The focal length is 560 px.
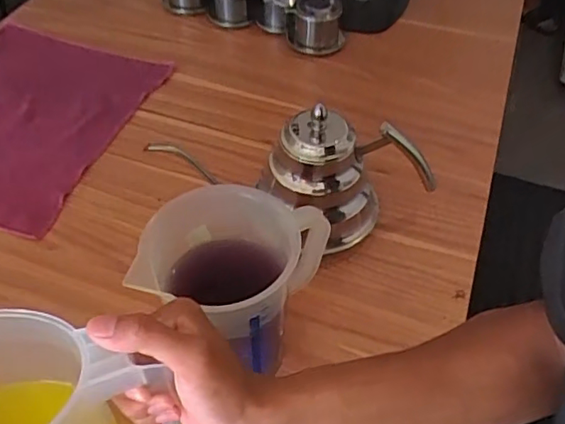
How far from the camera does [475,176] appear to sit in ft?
2.295

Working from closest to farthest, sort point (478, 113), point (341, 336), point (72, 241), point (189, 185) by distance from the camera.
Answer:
point (341, 336), point (72, 241), point (189, 185), point (478, 113)

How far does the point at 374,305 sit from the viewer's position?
1.920ft

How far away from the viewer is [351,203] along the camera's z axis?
583 mm

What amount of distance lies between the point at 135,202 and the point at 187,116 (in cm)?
16.2

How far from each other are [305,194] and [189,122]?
27.0cm

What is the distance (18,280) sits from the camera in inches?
23.95

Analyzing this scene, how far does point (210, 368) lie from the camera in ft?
1.036

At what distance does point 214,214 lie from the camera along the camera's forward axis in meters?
0.468

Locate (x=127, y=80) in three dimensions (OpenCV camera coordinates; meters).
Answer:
(-0.247, -0.209, 0.910)

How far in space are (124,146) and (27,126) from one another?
5.48 inches

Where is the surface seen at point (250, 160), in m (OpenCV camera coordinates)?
(-0.040, -0.065, 0.725)

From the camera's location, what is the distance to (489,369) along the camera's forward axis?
38.1 centimetres

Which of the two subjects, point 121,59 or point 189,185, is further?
point 121,59

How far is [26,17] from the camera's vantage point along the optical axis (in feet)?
3.172

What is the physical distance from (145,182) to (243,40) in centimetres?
33.1

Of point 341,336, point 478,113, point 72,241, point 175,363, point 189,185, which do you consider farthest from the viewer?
point 478,113

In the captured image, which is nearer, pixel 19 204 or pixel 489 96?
pixel 19 204

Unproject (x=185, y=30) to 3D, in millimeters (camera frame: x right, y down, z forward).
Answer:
(-160, -299, 944)

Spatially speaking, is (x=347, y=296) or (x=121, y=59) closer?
(x=347, y=296)

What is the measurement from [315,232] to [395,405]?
0.153m

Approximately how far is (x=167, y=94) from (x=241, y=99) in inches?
4.22

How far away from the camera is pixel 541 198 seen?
6.802 feet
